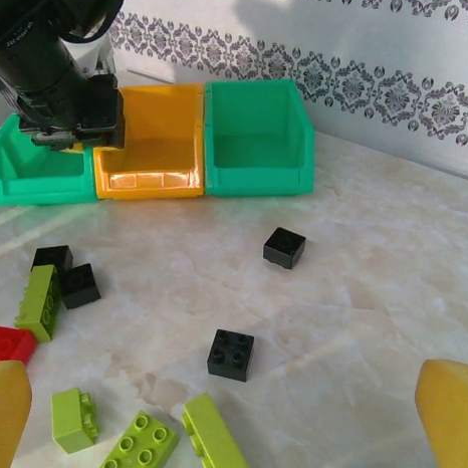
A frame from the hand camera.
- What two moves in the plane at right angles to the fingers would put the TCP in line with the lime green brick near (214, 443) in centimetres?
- Left 0.5 centimetres and down 16.1 centimetres.
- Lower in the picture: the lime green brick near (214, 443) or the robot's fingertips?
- The lime green brick near (214, 443).
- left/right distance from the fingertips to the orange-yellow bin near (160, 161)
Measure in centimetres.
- Left 7.9 centimetres.
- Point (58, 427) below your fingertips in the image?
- Yes.
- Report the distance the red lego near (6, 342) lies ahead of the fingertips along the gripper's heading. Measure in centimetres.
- About 18.0 centimetres.
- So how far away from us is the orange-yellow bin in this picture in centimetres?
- About 51.2 centimetres.
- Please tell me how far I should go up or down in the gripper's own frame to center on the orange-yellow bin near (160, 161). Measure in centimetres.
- Down 6.9 centimetres.
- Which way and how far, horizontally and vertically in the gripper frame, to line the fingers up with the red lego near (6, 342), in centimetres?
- Left 17.6 centimetres and down 14.9 centimetres.
